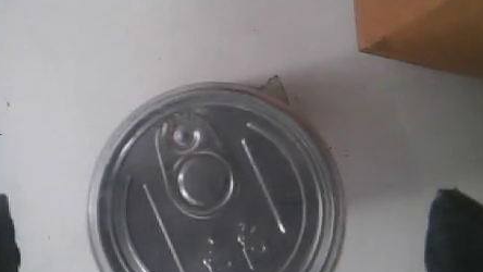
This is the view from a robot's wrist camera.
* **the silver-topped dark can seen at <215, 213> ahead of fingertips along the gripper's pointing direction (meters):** 0.03
